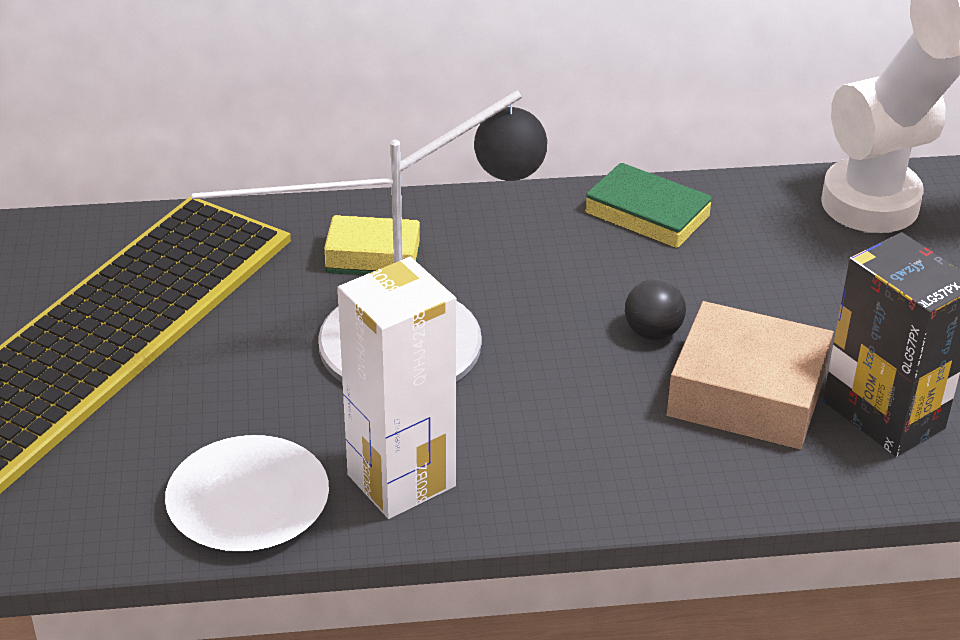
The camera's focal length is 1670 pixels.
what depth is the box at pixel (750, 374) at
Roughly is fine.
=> 5 ft.
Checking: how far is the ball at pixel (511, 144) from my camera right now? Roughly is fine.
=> 5 ft.
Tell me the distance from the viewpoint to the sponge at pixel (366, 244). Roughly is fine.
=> 6 ft.
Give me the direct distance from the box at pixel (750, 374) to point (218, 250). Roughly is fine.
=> 2 ft.
